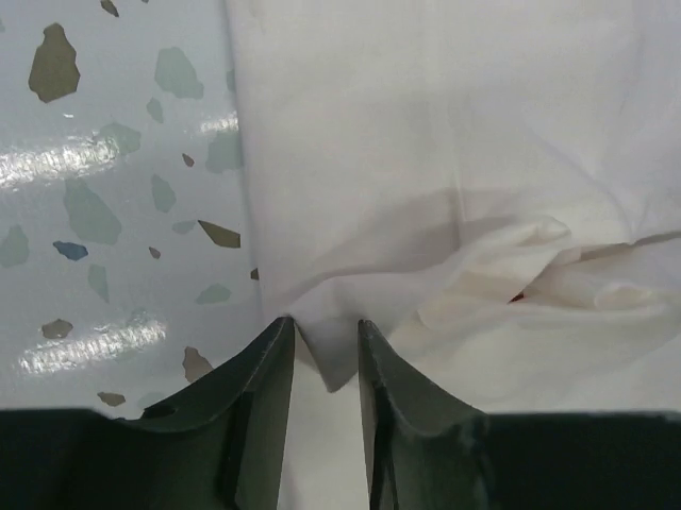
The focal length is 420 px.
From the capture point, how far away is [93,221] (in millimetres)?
153

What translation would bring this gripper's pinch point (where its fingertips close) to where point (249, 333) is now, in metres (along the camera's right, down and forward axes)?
(-0.034, 0.008, 0.030)

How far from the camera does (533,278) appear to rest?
188 mm

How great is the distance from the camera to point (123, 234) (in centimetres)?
15.6

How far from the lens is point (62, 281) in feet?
0.506

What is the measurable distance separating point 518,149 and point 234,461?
0.549 ft

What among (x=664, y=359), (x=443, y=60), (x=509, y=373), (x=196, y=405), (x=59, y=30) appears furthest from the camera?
(x=664, y=359)

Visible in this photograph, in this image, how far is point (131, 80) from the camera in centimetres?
14.6

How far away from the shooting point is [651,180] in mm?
212

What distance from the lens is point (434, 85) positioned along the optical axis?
16.9 centimetres

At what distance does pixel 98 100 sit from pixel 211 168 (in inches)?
1.72

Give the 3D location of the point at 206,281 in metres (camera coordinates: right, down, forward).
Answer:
(-0.057, 0.009, 0.169)

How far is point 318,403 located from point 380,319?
0.169 feet

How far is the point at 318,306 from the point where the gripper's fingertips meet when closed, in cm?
2.2

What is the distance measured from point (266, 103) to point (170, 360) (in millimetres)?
111

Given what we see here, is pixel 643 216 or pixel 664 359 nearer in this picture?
pixel 643 216

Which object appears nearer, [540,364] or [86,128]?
[86,128]

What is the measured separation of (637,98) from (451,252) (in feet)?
0.416

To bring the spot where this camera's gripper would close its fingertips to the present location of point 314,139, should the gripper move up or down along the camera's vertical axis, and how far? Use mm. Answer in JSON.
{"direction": "up", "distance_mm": 71}

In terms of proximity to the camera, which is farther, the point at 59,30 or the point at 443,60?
the point at 443,60

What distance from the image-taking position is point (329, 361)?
17.6cm

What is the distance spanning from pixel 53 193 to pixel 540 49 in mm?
205

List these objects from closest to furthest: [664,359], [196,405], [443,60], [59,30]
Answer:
1. [196,405]
2. [59,30]
3. [443,60]
4. [664,359]

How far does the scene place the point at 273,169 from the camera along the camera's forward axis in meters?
0.162

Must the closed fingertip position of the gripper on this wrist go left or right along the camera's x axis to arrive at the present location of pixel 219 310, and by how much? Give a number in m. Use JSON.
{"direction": "left", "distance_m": 0.045}

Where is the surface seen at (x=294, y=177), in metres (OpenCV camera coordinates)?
(-0.021, -0.032, 0.164)

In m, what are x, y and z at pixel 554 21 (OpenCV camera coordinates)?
(0.091, -0.104, 0.180)
